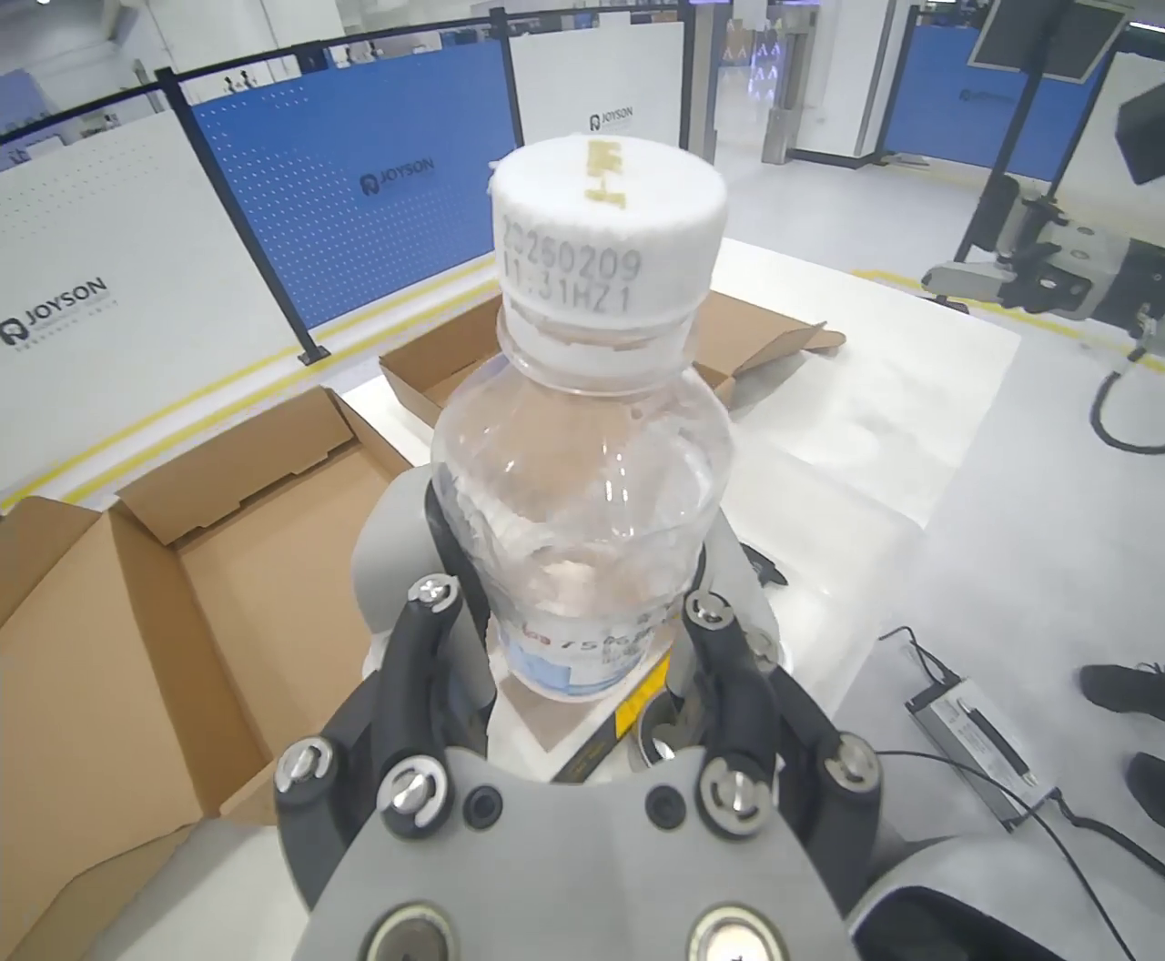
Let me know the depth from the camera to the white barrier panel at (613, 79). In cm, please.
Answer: 242 centimetres
